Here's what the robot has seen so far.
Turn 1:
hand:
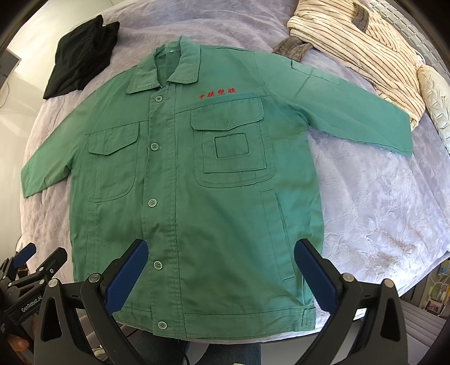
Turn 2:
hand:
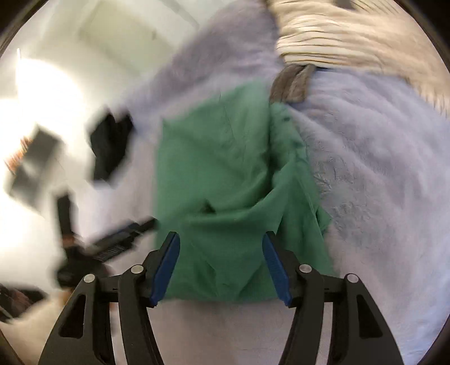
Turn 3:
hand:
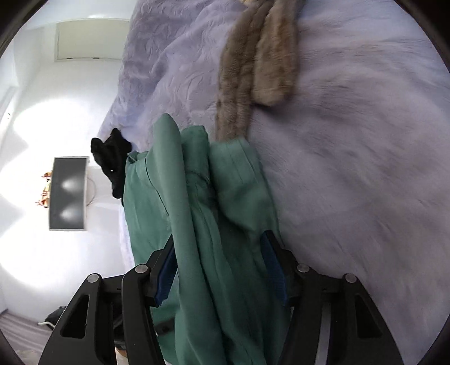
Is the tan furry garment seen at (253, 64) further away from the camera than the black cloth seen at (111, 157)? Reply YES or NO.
NO
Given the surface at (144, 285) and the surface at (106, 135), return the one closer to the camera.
the surface at (144, 285)
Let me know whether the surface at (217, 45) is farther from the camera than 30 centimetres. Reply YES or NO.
NO
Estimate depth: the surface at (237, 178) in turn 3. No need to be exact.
11 centimetres
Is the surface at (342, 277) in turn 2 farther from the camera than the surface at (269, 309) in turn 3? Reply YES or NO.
YES
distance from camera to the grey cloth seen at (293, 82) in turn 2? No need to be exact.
28 centimetres
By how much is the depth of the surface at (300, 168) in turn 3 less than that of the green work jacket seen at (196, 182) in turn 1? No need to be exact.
19 centimetres
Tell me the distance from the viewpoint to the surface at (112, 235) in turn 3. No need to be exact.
139 centimetres
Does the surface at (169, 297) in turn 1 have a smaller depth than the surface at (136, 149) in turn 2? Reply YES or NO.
YES
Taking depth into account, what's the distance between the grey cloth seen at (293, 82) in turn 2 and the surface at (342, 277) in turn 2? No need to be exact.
35 centimetres
